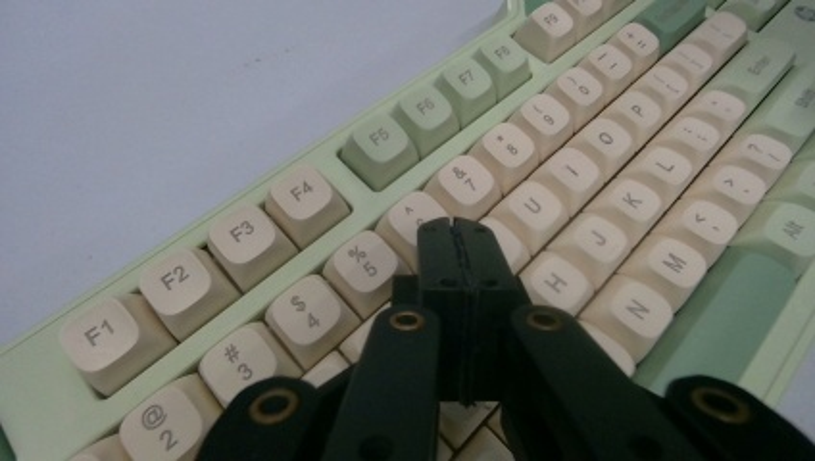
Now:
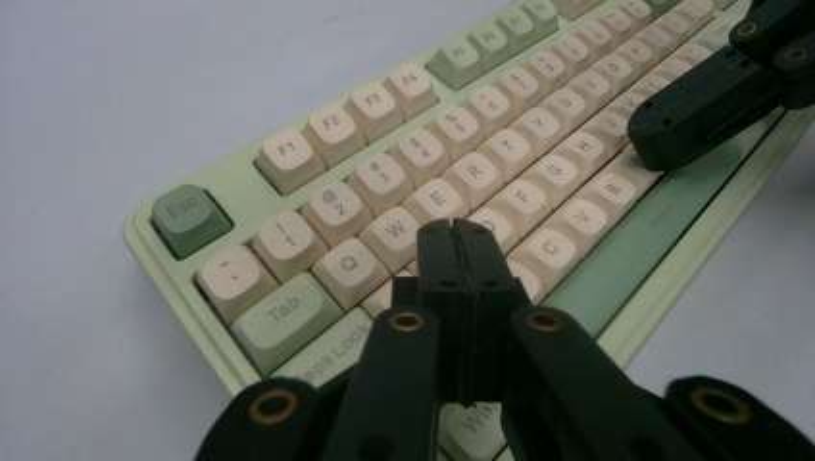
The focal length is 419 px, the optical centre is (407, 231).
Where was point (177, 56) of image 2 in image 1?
[51, 127]
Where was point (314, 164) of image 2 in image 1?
[146, 347]
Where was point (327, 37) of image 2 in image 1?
[243, 88]
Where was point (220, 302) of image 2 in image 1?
out of view
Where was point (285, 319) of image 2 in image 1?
out of view
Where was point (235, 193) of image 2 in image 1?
[30, 397]
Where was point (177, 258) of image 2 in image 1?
out of view
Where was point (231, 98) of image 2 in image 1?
[109, 188]
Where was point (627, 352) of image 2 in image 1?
out of view
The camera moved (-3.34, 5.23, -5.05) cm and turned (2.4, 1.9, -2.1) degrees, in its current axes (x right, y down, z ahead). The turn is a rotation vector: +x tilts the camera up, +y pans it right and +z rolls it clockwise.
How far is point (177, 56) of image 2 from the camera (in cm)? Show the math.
In image 1: (51, 127)
Lens distortion: small
Corrected for the turn = (51, 127) rotated by (-2.4, -1.9, 2.1) degrees = (34, 129)
Parallax in x = 34 - 177 = -143 px
Pixels from centre = 34 - 407 = -373 px
Depth = (focal length × move right - pixels from centre × move ahead) / parallax = (419 × (-3.34) - (-373) × (-5.05)) / (-143) = (-1399.46 - 1883.65) / (-143) = -3283.11 / (-143) = 23.0 cm
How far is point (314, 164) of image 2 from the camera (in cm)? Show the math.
In image 1: (146, 347)
Lens distortion: small
Corrected for the turn = (146, 347) rotated by (-2.4, -1.9, 2.1) degrees = (118, 359)
Parallax in x = 118 - 314 = -196 px
Pixels from centre = 118 - 407 = -289 px
Depth = (focal length × move right - pixels from centre × move ahead) / parallax = (419 × (-3.34) - (-289) × (-5.05)) / (-196) = (-1399.46 - 1459.45) / (-196) = -2858.91 / (-196) = 14.6 cm
